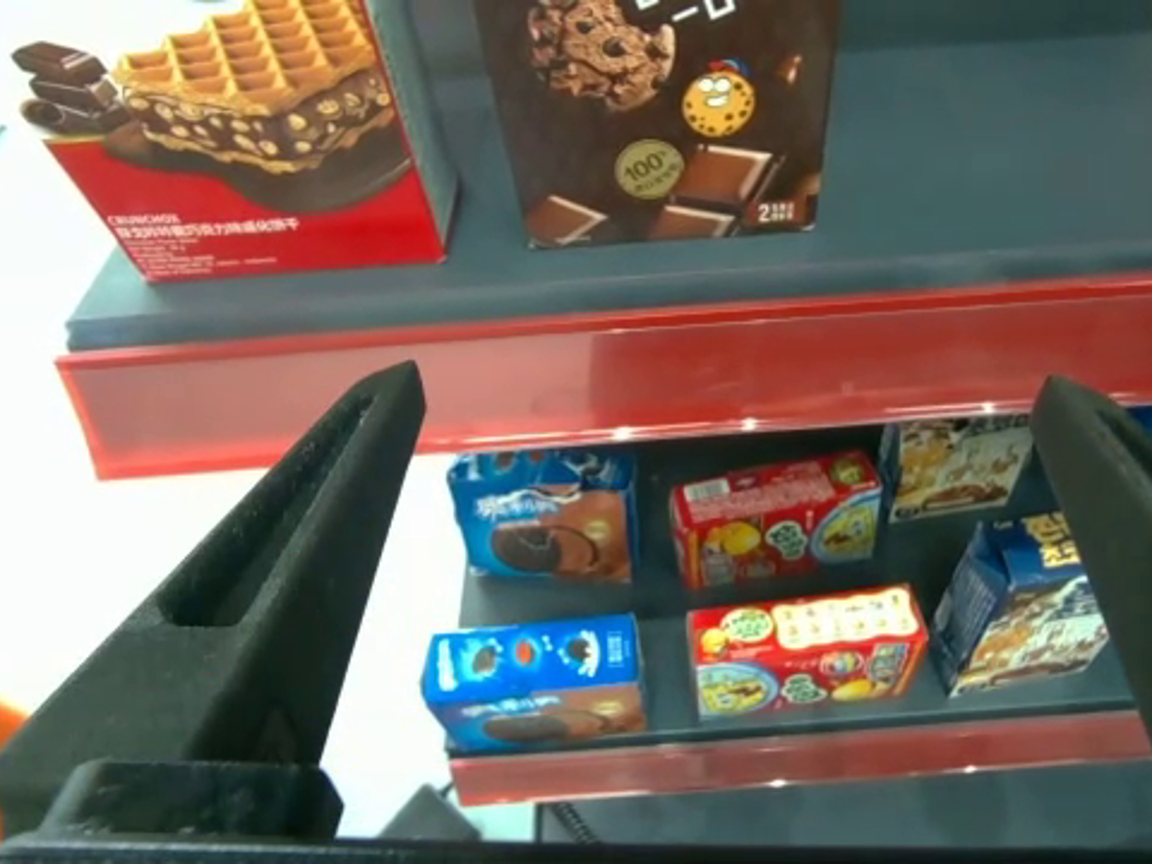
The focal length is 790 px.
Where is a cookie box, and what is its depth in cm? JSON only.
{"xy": [817, 649], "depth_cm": 45.5}
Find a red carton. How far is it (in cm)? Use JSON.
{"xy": [236, 123], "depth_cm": 18.5}
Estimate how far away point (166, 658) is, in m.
0.075
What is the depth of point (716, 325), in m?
0.207
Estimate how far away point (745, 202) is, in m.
0.212
